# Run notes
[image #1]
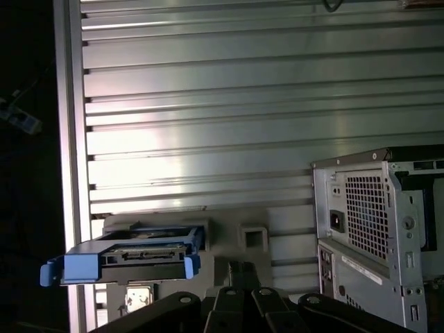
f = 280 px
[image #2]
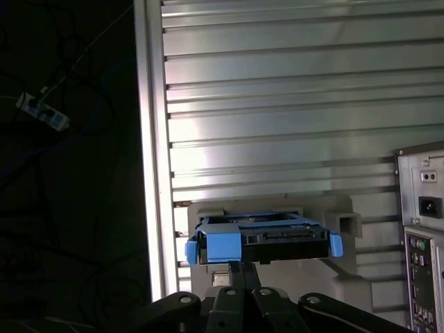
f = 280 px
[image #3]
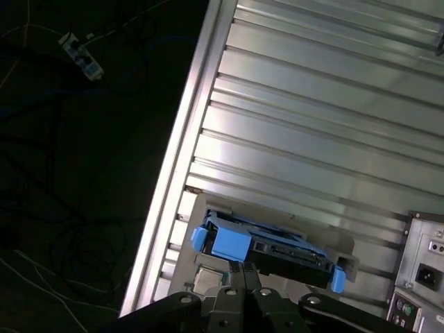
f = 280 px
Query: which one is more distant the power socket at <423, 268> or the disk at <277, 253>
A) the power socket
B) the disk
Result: A)
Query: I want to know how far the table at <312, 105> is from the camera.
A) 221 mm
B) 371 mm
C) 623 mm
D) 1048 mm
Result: B)
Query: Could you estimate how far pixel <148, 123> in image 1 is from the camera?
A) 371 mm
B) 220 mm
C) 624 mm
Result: A)
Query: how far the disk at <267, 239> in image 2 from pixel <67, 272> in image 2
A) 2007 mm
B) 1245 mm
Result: B)
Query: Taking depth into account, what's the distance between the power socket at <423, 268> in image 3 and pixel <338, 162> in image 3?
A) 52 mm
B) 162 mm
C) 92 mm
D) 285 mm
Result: B)
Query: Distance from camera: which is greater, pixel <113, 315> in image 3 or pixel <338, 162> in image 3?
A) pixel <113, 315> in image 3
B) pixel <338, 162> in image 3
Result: A)
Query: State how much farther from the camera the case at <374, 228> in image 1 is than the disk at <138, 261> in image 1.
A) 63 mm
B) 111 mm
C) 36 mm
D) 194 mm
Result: C)
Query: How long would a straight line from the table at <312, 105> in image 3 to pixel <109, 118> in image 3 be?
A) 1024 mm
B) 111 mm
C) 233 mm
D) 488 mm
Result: A)
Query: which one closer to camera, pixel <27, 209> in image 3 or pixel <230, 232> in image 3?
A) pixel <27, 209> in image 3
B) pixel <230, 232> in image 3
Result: B)
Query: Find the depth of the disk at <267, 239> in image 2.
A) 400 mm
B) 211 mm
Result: B)
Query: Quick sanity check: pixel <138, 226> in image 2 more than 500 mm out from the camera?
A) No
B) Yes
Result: B)
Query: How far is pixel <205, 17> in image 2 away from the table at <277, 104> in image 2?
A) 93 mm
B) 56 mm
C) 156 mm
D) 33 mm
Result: C)
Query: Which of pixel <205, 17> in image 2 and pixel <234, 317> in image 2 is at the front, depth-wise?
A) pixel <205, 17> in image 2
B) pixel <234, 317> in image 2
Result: B)
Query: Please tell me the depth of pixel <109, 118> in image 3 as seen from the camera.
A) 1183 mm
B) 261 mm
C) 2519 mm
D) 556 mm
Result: A)
